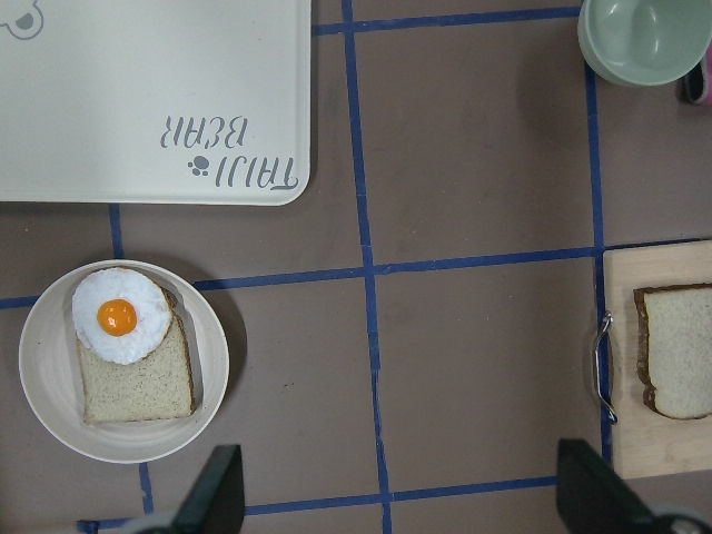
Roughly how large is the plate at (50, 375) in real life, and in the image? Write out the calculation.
Real size: about 19.8 cm
Edge pixels: (19, 362), (228, 362)
Apparent size = 228 - 19 = 209 px
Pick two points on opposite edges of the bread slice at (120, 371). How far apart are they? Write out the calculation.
Real size: about 10.5 cm
Edge pixels: (82, 376), (189, 364)
Apparent size = sqrt((189 - 82)^2 + (376 - 364)^2) = 108 px
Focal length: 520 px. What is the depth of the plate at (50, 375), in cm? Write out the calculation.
Depth = focal length * real size / apparent size = 520 * 19.8 / 209 = 49.3 cm
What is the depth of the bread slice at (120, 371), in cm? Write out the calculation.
Depth = focal length * real size / apparent size = 520 * 10.5 / 108 = 50.6 cm
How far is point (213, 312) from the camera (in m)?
0.49
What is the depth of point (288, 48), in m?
0.50
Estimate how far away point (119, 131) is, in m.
0.50
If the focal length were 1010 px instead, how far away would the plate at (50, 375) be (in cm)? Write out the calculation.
Depth = focal length * real size / apparent size = 1010 * 19.8 / 209 = 95.7 cm
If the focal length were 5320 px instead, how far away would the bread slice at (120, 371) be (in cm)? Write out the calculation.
Depth = focal length * real size / apparent size = 5320 * 10.5 / 108 = 517.2 cm
